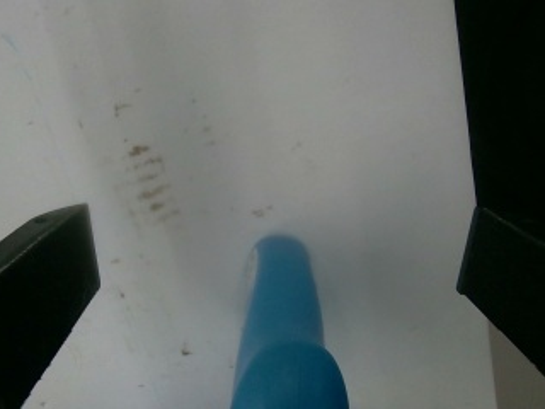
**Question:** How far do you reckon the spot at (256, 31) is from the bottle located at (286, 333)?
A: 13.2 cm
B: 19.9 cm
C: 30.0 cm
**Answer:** B: 19.9 cm

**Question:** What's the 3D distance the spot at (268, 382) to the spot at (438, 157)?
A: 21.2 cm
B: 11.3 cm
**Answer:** A: 21.2 cm

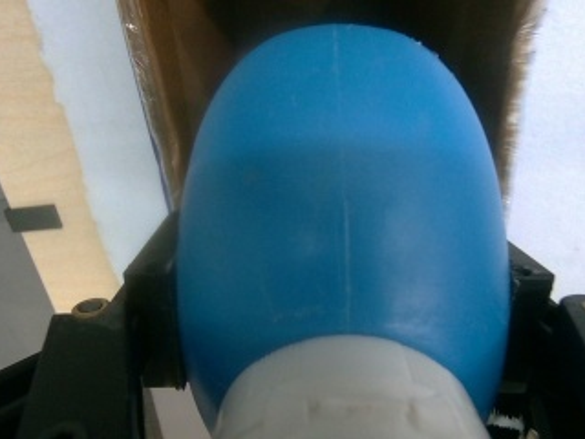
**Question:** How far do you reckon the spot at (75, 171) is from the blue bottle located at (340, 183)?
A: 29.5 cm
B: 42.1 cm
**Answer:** A: 29.5 cm

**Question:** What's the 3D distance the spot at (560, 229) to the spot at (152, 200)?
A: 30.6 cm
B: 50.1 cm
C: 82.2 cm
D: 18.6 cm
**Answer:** A: 30.6 cm

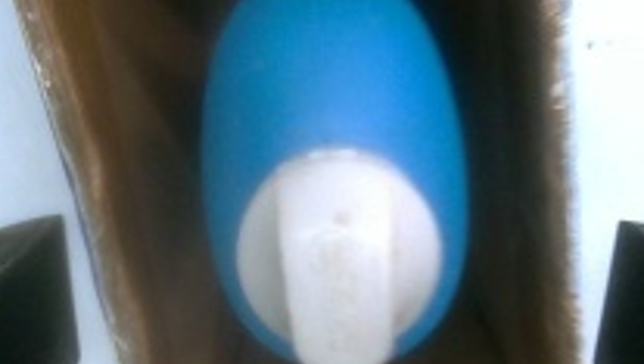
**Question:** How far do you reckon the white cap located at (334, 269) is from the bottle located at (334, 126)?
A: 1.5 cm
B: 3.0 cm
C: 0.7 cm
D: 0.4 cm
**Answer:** B: 3.0 cm

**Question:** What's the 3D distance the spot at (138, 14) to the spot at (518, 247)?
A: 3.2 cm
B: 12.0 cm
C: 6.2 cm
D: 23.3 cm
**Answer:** B: 12.0 cm

